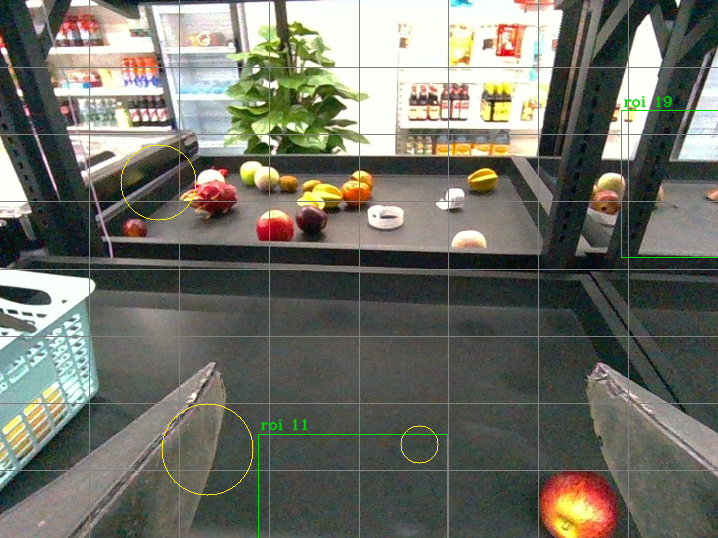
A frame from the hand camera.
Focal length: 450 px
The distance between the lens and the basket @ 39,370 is 554 mm.
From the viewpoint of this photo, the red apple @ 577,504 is 469 mm away.
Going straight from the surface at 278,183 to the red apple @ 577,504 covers 1251 mm.
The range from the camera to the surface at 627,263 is 887 mm.
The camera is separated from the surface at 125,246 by 1028 mm.
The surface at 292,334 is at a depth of 834 mm.
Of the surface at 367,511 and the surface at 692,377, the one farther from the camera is the surface at 692,377.
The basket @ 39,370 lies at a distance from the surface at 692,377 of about 954 mm.
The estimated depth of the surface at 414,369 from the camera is 749 mm.
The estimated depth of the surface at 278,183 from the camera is 1478 mm.
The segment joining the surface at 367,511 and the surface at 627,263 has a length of 703 mm.
